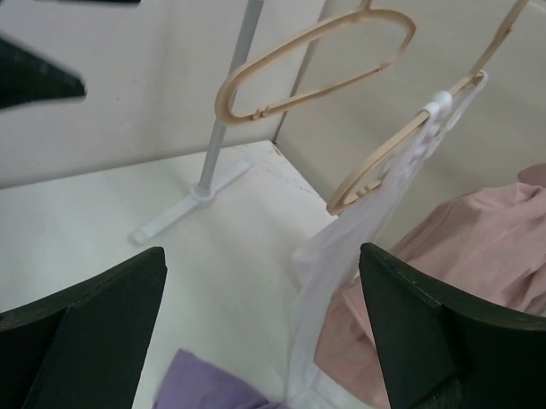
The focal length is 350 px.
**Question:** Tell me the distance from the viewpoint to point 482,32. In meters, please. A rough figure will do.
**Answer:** The depth is 0.60 m.

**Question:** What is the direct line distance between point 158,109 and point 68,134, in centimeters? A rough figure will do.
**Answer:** Estimated: 18 cm.

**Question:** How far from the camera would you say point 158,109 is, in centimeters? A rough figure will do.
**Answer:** It's roughly 76 cm from the lens.

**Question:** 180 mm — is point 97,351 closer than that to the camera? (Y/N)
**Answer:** Y

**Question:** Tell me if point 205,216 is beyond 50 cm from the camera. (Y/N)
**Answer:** Y

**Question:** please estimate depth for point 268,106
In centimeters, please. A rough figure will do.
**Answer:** That's 42 cm.

